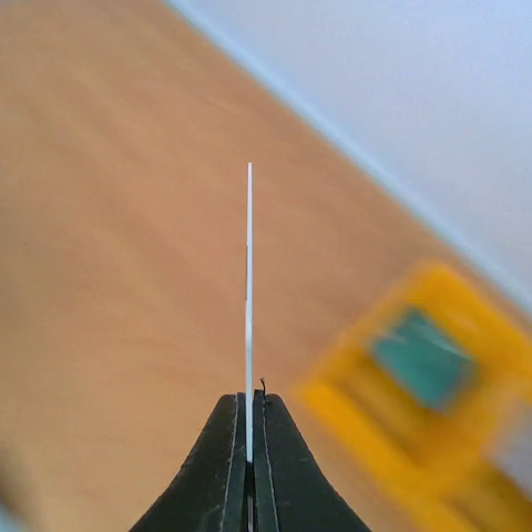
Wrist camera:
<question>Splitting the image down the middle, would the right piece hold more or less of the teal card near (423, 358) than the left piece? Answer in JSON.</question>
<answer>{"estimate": "more"}</answer>
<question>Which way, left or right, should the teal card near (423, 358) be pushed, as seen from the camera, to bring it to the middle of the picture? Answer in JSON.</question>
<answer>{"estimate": "left"}</answer>
